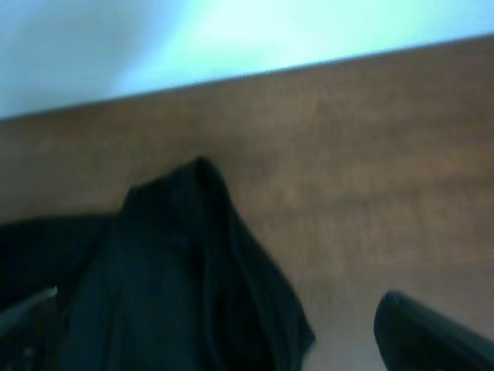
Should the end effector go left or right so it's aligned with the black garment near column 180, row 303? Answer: left
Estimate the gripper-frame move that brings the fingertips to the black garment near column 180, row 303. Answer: 2.4 cm left, 7.8 cm down, 8.2 cm forward
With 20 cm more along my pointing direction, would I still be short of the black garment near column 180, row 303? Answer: no
